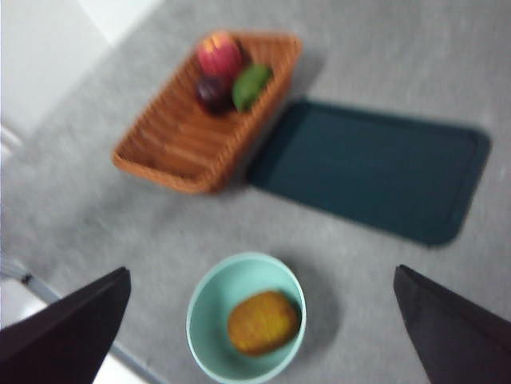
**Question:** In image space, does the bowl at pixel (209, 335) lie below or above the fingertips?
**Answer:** below

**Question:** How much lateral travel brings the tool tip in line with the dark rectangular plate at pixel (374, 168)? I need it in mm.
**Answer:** right by 137 millimetres

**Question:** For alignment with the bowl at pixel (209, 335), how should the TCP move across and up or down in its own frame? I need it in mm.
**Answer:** left by 55 millimetres; down by 203 millimetres

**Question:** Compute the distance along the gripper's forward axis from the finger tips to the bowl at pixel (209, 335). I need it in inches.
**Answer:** 7.5 inches

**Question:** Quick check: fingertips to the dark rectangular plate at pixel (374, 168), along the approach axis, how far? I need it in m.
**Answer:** 0.315 metres

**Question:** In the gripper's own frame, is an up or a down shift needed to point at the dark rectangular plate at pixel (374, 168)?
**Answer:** down

